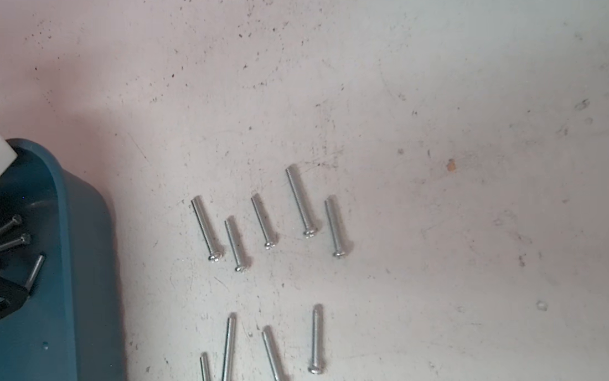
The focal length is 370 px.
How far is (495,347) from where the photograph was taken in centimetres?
21.0

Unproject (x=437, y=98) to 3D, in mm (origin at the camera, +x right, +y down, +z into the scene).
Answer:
(73, -48, 246)

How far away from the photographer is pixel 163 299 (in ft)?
0.768

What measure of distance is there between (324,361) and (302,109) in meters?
0.148

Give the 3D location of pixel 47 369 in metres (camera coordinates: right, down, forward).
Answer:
(-0.187, 0.122, 0.230)

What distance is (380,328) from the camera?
0.713 ft

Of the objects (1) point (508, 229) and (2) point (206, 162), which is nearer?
(1) point (508, 229)

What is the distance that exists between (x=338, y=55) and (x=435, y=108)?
2.67 inches

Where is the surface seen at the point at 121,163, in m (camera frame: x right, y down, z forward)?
(-0.139, -0.020, 0.263)

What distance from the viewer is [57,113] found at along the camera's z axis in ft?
0.931

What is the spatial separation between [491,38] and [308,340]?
19.3cm

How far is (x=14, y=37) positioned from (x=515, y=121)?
1.326 ft

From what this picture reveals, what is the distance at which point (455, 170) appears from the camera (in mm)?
235

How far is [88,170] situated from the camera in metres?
0.265

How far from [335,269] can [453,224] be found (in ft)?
0.219

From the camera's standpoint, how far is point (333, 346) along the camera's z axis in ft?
0.712

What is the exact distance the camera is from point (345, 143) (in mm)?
246

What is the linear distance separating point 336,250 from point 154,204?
0.130 meters

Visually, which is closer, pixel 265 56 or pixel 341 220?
pixel 341 220

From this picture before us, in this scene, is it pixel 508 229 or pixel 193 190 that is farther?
pixel 193 190

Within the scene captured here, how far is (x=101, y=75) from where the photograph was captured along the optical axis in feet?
0.941
